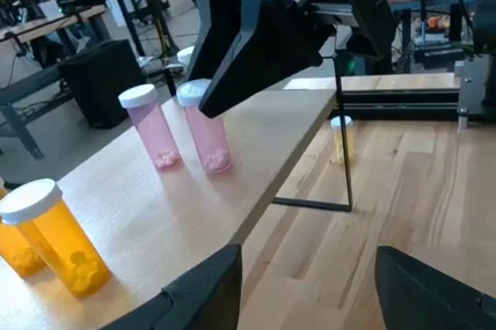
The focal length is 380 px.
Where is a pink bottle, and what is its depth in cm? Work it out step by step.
Position in the image: (138, 97)
Opposite edges: (134, 86), (164, 168)
Span in pixels = √((164 - 134)² + (168 - 86)²) = 87 px
Real span ≈ 6.4 cm
Distance = focal length · real span / span in pixels = 380 · 6.4 / 87 = 28.0 cm
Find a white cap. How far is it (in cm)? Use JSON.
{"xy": [30, 199], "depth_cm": 16.9}
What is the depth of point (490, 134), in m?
0.501
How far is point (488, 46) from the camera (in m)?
0.461
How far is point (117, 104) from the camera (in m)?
3.002
